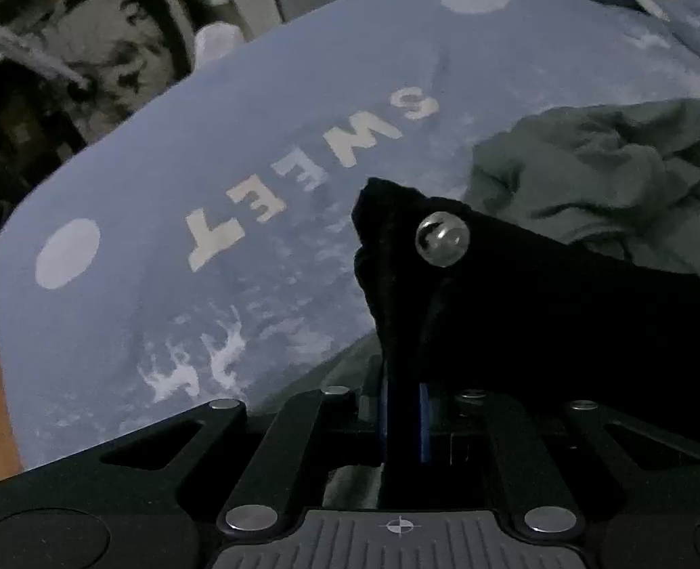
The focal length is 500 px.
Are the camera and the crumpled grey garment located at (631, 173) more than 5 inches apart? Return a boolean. True
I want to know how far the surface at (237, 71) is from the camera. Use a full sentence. The range from the camera to the surface at (237, 71) is 24.0 inches.
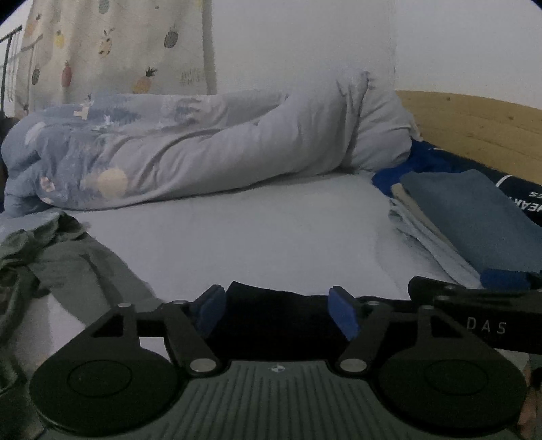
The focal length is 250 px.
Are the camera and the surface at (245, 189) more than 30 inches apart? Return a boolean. False
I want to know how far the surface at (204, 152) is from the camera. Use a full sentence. The range from the camera to the surface at (204, 152) is 20.7 inches.
